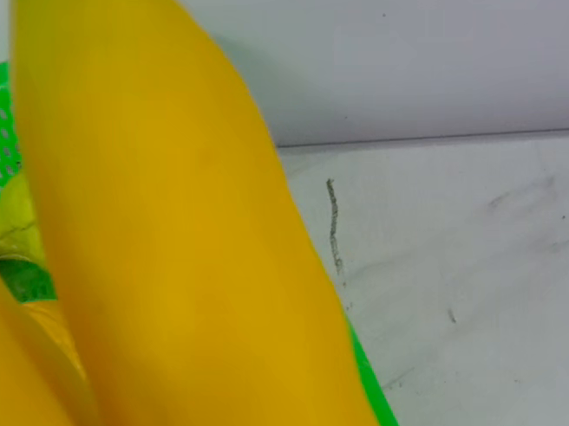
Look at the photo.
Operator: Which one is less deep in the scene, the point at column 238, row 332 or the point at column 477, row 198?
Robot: the point at column 238, row 332
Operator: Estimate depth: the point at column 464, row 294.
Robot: 37.8 cm
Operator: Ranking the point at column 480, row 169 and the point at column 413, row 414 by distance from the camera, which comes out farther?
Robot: the point at column 480, row 169
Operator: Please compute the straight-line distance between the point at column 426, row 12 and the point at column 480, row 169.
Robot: 10.7 cm
